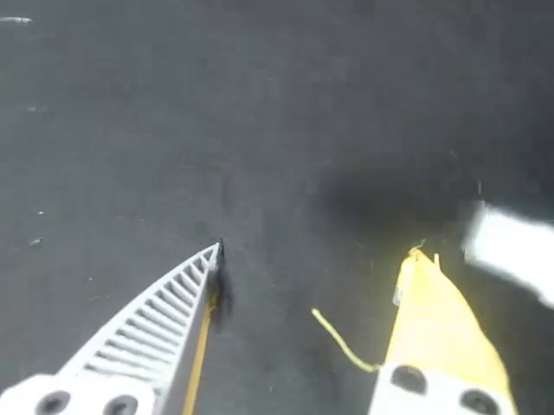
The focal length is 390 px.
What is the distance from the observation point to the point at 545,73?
123 mm

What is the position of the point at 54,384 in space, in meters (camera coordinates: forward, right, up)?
(0.071, -0.038, -0.033)

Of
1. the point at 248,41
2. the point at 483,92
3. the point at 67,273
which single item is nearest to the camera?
the point at 483,92

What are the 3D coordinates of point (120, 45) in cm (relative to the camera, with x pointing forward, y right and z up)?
(17.9, -6.6, 7.1)

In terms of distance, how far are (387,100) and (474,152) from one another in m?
0.034

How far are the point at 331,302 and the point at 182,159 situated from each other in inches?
3.47

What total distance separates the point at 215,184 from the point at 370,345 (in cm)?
9.0

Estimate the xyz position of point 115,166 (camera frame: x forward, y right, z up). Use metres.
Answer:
(0.188, -0.072, 0.017)

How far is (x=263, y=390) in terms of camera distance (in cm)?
17.5

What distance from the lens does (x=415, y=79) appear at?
0.137m

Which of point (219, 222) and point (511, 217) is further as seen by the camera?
point (219, 222)

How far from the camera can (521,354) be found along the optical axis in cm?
13.7

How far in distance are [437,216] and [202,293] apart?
0.287 feet

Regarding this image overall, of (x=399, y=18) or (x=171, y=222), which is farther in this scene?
(x=171, y=222)

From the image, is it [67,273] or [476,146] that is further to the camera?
[67,273]

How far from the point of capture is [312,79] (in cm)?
14.9

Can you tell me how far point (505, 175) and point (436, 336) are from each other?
0.231 feet

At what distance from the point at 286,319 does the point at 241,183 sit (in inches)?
2.38

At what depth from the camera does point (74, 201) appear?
0.201m

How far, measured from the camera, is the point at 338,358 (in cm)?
16.1

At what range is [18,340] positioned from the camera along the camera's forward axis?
22.6 centimetres

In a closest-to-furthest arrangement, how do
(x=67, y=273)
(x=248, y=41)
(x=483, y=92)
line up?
1. (x=483, y=92)
2. (x=248, y=41)
3. (x=67, y=273)

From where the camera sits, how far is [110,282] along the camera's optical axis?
0.199 meters
